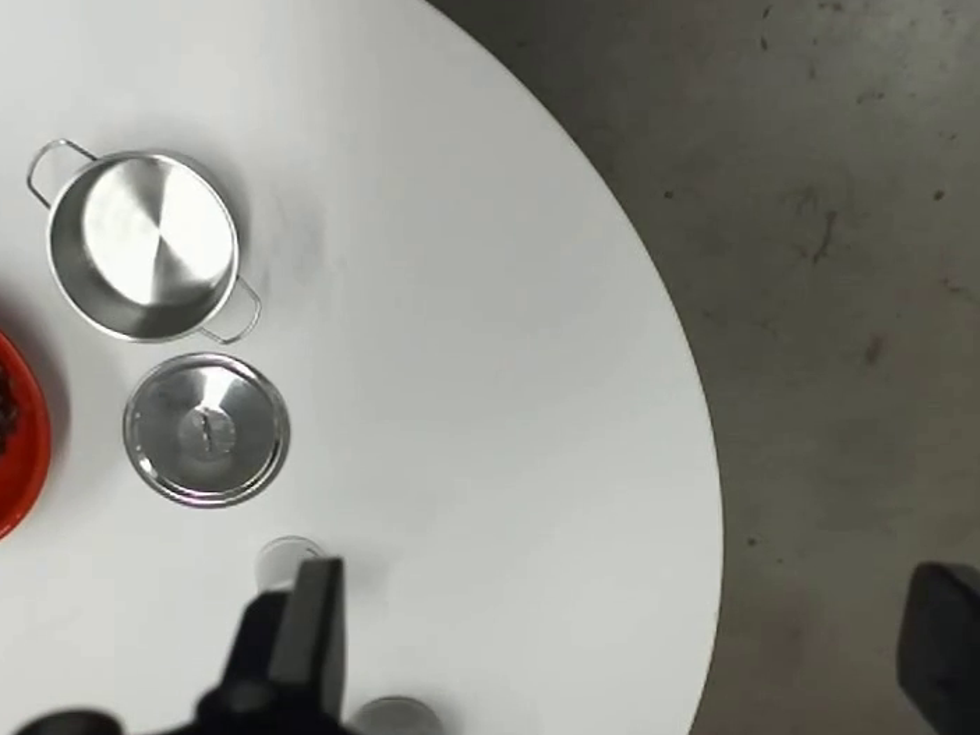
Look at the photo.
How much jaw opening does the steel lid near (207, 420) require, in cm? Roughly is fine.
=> 10 cm
